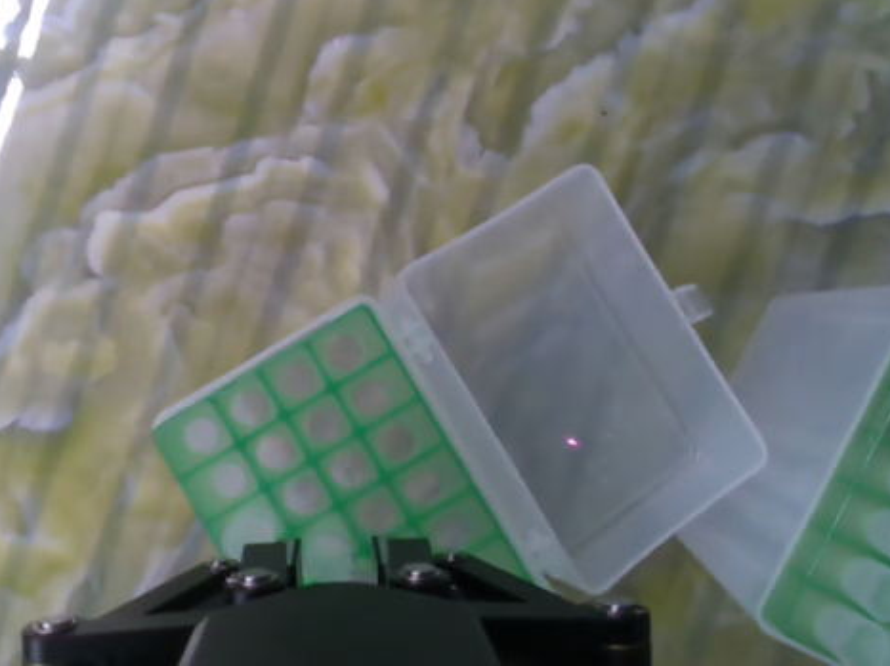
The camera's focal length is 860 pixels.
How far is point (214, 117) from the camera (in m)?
0.41
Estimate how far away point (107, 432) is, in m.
0.42
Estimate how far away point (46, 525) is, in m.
0.42
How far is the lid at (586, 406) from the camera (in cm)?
38.9
